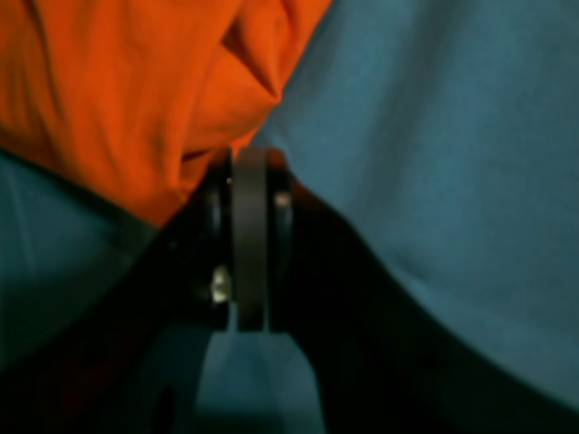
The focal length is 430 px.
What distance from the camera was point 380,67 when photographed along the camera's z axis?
0.587 ft

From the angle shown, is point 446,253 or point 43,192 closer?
point 446,253

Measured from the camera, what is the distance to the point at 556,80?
0.533 feet

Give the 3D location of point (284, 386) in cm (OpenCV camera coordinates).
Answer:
(-0.2, 6.9, 17.7)

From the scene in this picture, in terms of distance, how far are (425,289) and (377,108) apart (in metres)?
0.075

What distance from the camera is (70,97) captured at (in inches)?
6.32

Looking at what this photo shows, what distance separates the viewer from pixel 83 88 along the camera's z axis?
160mm

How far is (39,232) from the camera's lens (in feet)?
0.729

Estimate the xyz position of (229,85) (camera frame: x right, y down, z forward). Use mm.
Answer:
(-24, -51, 161)

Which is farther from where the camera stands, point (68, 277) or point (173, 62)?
point (68, 277)

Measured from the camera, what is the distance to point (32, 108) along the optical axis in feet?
0.571

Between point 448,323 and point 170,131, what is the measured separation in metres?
0.125

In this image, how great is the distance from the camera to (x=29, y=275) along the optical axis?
221 mm

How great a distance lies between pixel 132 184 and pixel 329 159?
8.1 cm

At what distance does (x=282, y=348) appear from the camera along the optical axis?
0.178m

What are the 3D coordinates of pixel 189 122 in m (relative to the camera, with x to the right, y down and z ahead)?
(-0.038, -0.036, 0.155)

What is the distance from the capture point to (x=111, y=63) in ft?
0.524

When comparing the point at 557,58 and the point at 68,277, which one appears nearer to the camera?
the point at 557,58

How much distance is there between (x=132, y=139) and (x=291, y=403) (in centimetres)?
12.2

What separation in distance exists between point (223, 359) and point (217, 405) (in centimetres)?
1.9

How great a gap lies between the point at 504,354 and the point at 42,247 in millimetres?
221
